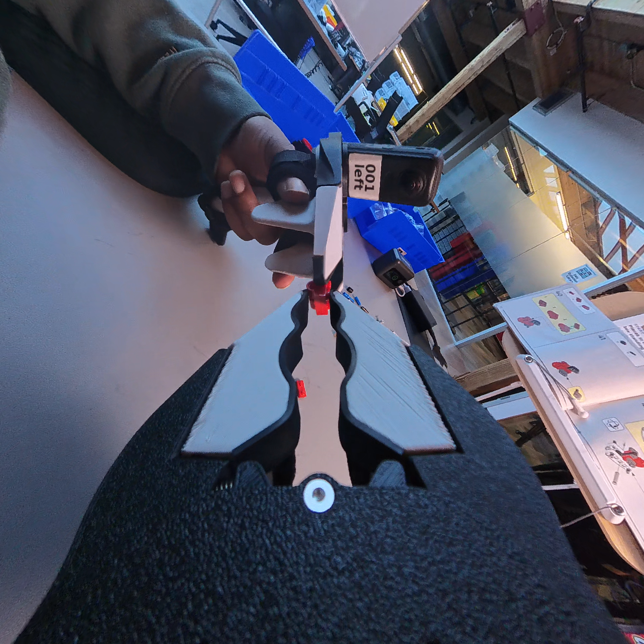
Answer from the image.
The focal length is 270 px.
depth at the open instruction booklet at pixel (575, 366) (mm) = 389
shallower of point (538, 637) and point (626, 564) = point (538, 637)
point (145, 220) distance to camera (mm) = 217
